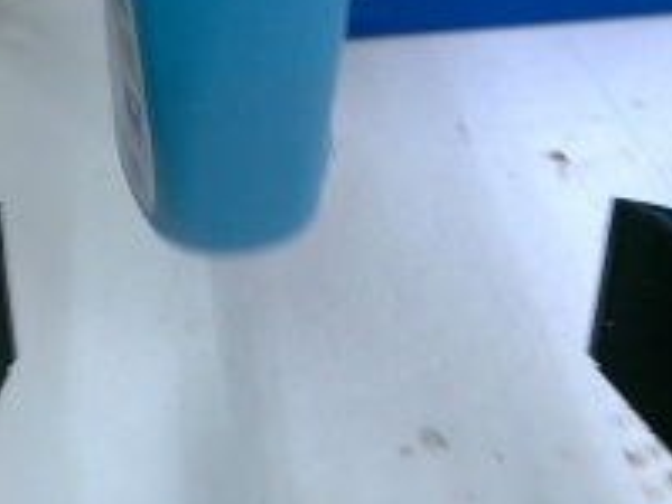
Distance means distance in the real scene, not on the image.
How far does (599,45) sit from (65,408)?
300 mm

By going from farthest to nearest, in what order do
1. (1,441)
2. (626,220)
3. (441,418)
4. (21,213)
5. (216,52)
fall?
(21,213) → (441,418) → (1,441) → (216,52) → (626,220)

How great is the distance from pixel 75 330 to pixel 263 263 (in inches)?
2.90

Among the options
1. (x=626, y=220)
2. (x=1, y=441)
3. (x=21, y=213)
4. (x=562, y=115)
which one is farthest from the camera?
(x=562, y=115)

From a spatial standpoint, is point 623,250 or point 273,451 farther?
point 273,451

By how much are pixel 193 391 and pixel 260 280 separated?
5.0cm

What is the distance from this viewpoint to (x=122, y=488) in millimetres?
225

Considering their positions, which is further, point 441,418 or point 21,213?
point 21,213

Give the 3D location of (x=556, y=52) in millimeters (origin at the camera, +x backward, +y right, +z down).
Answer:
(-367, 105, -97)

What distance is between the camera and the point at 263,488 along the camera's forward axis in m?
0.231

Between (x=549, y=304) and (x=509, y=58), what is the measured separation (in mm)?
136

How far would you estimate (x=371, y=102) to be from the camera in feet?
1.094

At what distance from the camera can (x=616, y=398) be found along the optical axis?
10.39 inches

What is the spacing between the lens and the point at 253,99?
0.142 m

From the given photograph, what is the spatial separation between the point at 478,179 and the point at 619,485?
12.5cm

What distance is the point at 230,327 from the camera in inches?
10.25

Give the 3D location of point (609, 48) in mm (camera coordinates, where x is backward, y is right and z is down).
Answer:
(-373, 132, -100)

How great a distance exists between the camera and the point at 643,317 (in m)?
0.100

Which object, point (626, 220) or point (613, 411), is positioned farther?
point (613, 411)

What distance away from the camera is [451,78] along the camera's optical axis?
0.348 metres

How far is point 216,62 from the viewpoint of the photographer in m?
0.133

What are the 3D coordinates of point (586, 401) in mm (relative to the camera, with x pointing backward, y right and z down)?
(-262, 81, 49)

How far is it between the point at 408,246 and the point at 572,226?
6.7 centimetres
